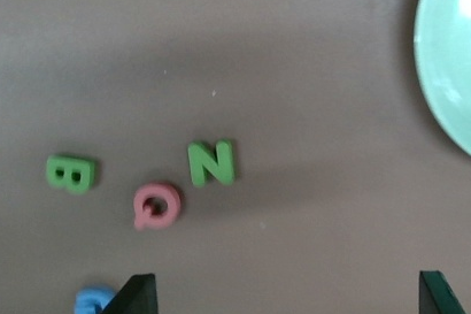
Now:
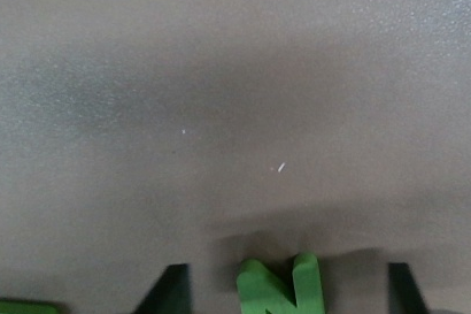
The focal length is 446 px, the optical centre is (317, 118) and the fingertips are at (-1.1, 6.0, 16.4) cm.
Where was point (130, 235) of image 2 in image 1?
[134, 124]
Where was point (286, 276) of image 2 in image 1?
[213, 150]
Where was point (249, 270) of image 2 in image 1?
[195, 145]
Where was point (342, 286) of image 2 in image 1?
[246, 158]
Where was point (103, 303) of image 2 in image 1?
[118, 160]
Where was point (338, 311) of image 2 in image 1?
[242, 170]
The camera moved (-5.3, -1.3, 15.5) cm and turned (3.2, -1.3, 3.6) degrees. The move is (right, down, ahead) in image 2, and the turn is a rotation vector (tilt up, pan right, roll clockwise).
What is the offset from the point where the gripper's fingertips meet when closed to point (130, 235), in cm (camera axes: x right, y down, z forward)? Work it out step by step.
Match in image 1: (134, 124)
Lens distortion: small
Without the rotation = (134, 124) rotated by (-3.2, 1.3, -3.6) degrees = (147, 160)
Disparity in y = 160 − 235 = -75 px
Pixels from centre = 160 − 118 = 42 px
Depth = (focal length × move down − pixels from centre × move ahead) / disparity = (446 × (-1.3) − 42 × 15.5) / (-75) = (-579.8 − 651) / (-75) = -1230.8 / (-75) = 16.4 cm
Right of the camera = (x − centre x) × depth / focal length = (130 − 317) × 16.4 / 446 = -6.9 cm
Down from the camera = (y − centre y) × depth / focal length = (235 − 118) × 16.4 / 446 = 4.3 cm
Offset = (right, down, depth) − fingertips = (-6.9, 4.3, 16.4) − (-1.1, 6.0, 16.4) = (-5.8, -1.7, 0.0) cm
Would the fingertips close on that exact spot? no
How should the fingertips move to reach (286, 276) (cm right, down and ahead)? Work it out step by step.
Match in image 1: (213, 150)
Lens distortion: small
Without the rotation = (213, 150) rotated by (-3.2, 1.3, -3.6) degrees = (226, 181)
Disparity in y = 181 − 276 = -95 px
Pixels from centre = 181 − 118 = 63 px
Depth = (focal length × move down − pixels from centre × move ahead) / disparity = (446 × (-1.3) − 63 × 15.5) / (-95) = (-579.8 − 976.5) / (-95) = -1556.3 / (-95) = 16.4 cm
Right of the camera = (x − centre x) × depth / focal length = (286 − 317) × 16.4 / 446 = -1.1 cm
Down from the camera = (y − centre y) × depth / focal length = (276 − 118) × 16.4 / 446 = 5.8 cm
Offset = (right, down, depth) − fingertips = (-1.1, 5.8, 16.4) − (-1.1, 6.0, 16.4) = (0.0, -0.2, 0.0) cm
Would the fingertips close on that exact spot? yes
